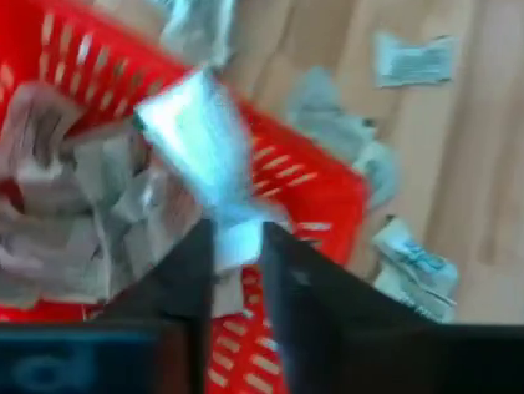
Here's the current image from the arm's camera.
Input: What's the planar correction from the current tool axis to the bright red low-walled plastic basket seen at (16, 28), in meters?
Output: You'd move 0.077 meters left and 0.055 meters up.
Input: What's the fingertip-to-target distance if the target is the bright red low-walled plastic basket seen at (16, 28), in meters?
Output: Close to 0.109 meters.
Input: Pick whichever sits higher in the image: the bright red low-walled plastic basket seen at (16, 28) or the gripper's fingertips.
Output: In the image, the bright red low-walled plastic basket seen at (16, 28) appears higher than the gripper's fingertips.
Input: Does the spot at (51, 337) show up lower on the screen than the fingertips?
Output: Yes.
